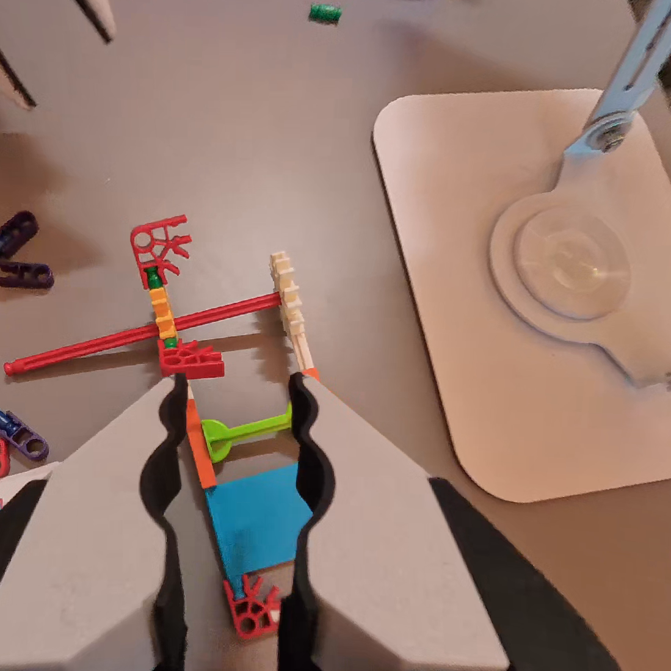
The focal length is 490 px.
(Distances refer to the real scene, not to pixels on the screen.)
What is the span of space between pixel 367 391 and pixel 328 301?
0.05 meters

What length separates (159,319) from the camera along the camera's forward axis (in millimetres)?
192

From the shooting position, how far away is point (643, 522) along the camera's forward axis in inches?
9.94

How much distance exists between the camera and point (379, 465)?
0.10 m

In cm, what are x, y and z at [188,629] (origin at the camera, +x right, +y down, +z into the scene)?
(-5.8, 11.8, 17.1)

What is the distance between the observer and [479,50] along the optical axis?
351mm

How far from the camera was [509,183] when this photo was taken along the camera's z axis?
1.020 ft

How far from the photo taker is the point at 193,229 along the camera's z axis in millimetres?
247

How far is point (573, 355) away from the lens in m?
0.28

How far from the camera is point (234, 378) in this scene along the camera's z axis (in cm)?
22.2

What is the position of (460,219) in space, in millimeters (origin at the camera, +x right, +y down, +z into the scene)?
(60, -55, 291)

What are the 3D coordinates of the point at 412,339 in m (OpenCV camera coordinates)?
(0.034, 0.005, 0.257)

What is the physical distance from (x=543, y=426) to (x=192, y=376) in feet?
0.56

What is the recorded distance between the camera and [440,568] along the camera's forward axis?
74 millimetres
